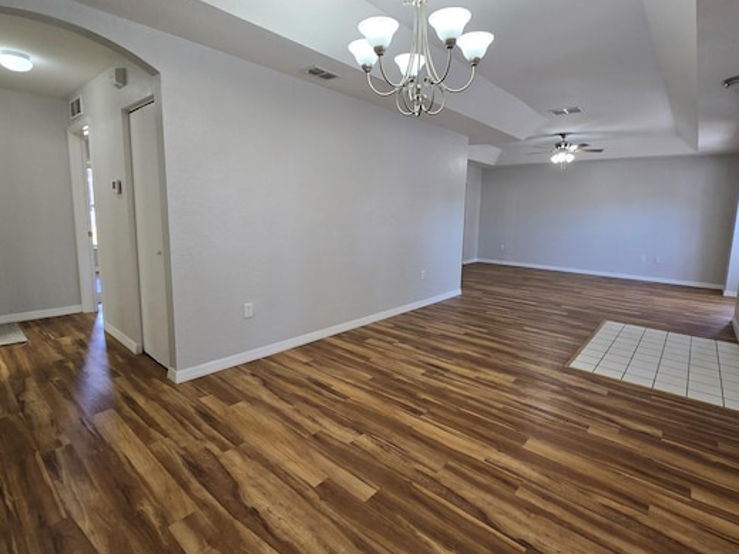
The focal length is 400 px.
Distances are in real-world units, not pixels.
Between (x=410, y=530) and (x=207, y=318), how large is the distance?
6.98 feet

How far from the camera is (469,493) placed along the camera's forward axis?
1.88 m

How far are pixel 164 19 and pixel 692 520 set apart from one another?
3768mm

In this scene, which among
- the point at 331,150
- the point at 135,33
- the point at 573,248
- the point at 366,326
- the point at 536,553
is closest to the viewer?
the point at 536,553

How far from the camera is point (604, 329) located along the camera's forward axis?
4.37 meters

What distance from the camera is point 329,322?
13.3 feet

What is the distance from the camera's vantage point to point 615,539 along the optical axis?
1.61m

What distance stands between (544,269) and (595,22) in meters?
6.43

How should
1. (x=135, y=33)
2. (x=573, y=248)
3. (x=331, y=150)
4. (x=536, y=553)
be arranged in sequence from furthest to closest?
(x=573, y=248)
(x=331, y=150)
(x=135, y=33)
(x=536, y=553)

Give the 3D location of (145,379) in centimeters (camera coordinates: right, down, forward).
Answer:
(-165, 76, 304)

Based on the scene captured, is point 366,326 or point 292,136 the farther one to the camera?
point 366,326

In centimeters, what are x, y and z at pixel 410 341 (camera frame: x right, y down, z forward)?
(42, 63, 394)

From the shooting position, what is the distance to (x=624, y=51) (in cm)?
315

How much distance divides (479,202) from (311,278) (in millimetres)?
6757

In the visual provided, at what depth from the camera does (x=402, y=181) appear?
458 centimetres

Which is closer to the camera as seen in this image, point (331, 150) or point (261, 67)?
point (261, 67)

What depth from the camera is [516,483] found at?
194cm

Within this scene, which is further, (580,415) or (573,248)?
(573,248)

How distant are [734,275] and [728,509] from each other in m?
6.46

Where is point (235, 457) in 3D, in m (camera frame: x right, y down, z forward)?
(-0.70, 0.95, 2.14)

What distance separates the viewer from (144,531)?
1689mm

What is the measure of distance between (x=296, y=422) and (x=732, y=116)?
494 cm

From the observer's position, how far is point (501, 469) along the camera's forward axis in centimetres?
204
